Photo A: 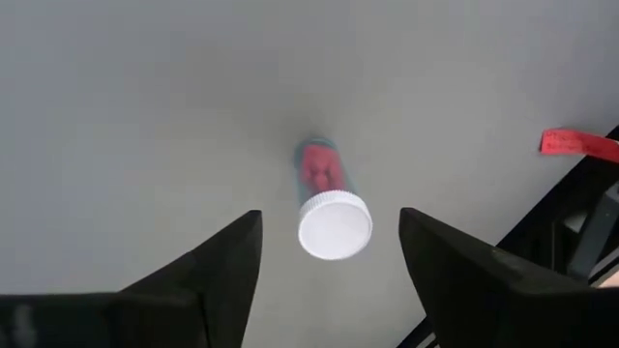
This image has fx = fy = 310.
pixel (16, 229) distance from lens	18.1cm
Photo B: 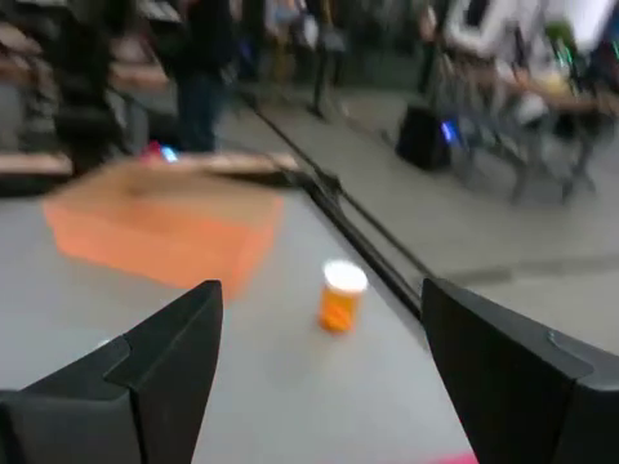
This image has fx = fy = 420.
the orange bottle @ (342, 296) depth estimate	40.9cm
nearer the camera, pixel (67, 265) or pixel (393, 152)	Pixel (67, 265)
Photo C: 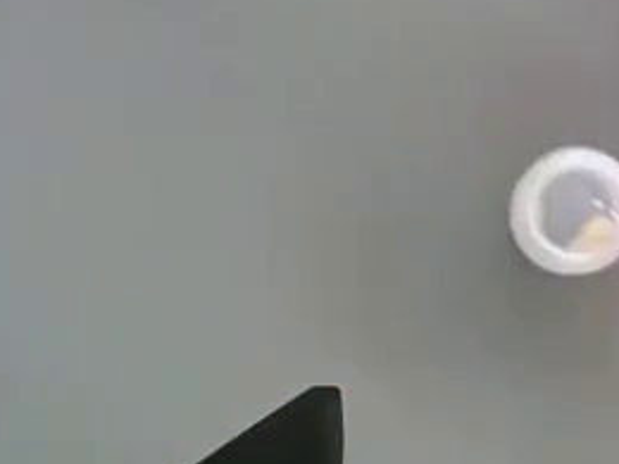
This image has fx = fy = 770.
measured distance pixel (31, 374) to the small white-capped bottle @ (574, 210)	19.4cm
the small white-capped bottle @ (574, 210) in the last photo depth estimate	22.9cm
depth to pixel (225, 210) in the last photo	26.4cm
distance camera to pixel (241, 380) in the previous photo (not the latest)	34.9cm
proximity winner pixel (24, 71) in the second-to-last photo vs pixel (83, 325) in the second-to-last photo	Pixel (83, 325) in the second-to-last photo
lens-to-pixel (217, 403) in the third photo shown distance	26.9cm
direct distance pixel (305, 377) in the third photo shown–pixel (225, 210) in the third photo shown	6.1cm
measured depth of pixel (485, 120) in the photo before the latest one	311.1cm
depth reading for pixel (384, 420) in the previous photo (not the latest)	33.6cm
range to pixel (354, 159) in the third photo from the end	17.0cm
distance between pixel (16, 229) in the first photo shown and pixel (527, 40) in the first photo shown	29.0cm
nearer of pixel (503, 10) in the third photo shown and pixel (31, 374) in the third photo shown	Pixel (503, 10) in the third photo shown
